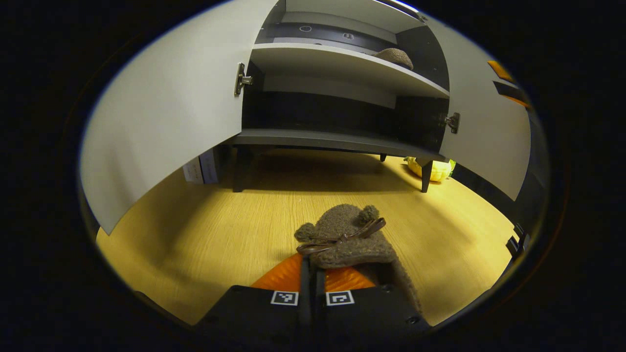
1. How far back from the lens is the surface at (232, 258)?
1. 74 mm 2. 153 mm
2. 153 mm
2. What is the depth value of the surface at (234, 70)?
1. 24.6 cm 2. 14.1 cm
2. 14.1 cm
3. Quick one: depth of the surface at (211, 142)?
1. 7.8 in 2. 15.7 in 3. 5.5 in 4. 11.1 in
3. 5.5 in
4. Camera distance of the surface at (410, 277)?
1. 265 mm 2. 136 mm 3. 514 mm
2. 136 mm
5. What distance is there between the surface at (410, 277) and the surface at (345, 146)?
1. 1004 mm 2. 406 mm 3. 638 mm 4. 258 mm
4. 258 mm
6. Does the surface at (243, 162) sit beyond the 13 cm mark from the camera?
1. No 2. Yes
2. Yes
